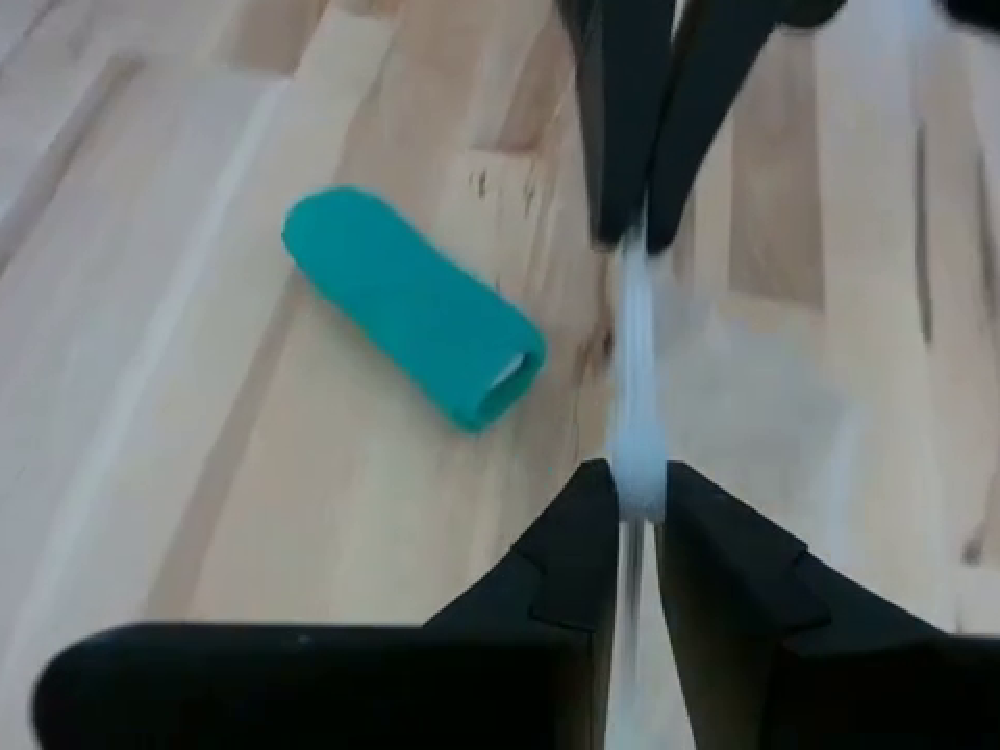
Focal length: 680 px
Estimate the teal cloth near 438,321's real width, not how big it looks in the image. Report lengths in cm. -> around 4 centimetres
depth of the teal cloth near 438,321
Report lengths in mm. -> around 241 millimetres
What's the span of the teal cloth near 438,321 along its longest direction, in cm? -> around 11 centimetres
